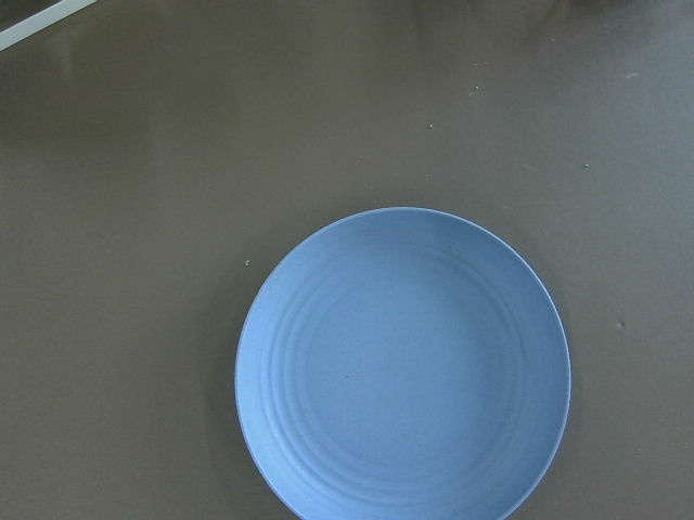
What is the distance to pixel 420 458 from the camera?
0.344 meters

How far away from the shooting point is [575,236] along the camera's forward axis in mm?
378

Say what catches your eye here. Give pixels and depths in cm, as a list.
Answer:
- blue plate [402, 363]: 35.2 cm

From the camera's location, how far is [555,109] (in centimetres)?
38.9

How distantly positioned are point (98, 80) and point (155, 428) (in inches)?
9.72

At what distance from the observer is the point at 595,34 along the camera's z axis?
400 mm

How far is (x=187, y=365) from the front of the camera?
342 mm

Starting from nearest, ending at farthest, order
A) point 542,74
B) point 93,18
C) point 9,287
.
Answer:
point 9,287 < point 93,18 < point 542,74

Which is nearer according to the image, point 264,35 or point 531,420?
point 531,420

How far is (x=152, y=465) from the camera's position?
331mm

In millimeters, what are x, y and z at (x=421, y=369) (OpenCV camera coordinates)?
(52, 75, 353)

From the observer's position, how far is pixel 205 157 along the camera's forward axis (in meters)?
0.360

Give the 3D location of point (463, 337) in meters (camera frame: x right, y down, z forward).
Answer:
(0.082, 0.053, 0.357)

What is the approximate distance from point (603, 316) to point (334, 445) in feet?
0.713

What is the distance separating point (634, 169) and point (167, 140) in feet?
1.154

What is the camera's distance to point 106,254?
346 millimetres

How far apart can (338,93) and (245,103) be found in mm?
69

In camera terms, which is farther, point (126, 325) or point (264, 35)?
point (264, 35)
